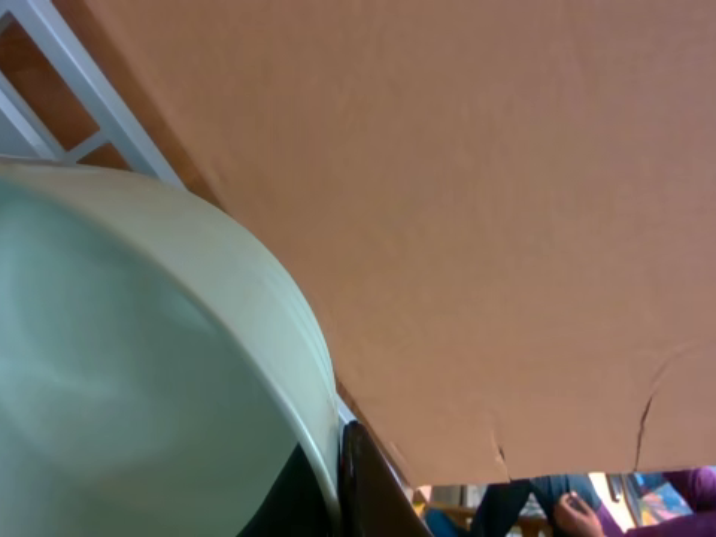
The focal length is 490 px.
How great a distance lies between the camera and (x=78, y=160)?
197 millimetres

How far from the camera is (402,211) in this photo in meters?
0.347

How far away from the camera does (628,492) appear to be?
2.130 meters

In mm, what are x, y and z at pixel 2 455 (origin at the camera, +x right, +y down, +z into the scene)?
(-101, 53, 132)

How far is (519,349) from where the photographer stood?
39.8cm

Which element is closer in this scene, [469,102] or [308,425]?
[308,425]

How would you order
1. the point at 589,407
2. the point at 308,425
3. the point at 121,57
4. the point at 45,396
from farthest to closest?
the point at 589,407 > the point at 121,57 > the point at 45,396 > the point at 308,425

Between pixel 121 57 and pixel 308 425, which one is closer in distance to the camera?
pixel 308 425

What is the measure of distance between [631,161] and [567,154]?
36mm

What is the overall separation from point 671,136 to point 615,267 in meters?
0.093

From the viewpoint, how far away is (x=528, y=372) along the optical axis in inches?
16.12

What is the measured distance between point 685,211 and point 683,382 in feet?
0.492

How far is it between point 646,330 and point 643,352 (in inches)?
0.87

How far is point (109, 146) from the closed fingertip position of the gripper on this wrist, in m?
0.160

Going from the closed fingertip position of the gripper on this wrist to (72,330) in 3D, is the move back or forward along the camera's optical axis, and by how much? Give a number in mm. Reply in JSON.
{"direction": "forward", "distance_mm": 45}

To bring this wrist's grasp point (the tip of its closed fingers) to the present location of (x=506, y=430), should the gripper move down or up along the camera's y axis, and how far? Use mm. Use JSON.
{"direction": "down", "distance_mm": 116}

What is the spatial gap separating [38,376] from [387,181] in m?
0.246

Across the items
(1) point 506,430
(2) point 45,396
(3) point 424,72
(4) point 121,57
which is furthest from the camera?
(1) point 506,430

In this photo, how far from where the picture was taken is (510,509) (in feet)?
4.974

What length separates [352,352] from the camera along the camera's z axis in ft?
1.456

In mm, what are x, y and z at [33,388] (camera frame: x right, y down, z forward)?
(-97, 36, 139)

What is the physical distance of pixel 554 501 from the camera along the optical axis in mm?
1473

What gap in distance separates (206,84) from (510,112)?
19.8 centimetres

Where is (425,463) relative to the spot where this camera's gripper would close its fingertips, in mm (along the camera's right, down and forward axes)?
(76, 172, 421)

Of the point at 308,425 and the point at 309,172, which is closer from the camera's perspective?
the point at 308,425

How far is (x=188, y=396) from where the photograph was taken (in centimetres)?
14.8

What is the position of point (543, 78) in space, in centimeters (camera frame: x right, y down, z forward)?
(10.5, -10.8, 27.8)
